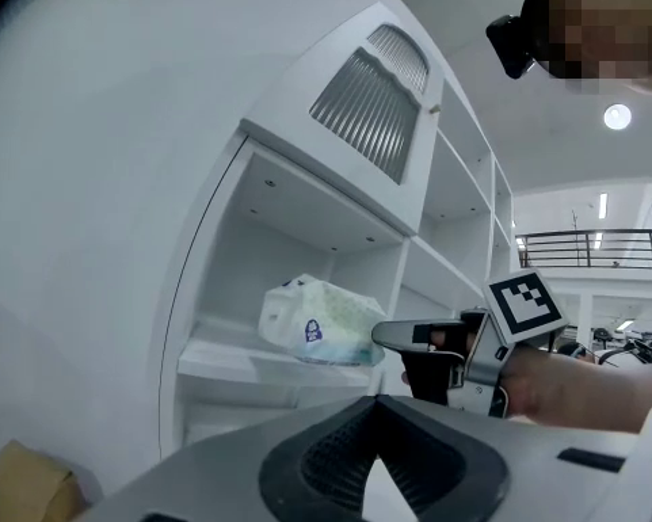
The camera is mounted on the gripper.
In this image, the depth of the surface at column 319, row 309 is roughly 8.1 in.
The distance between the camera and the pack at column 319, row 320 comes out to 8.0 in.
In the depth comparison of the surface at column 499, row 128 and the surface at column 361, row 147, the closer one is the surface at column 361, row 147.
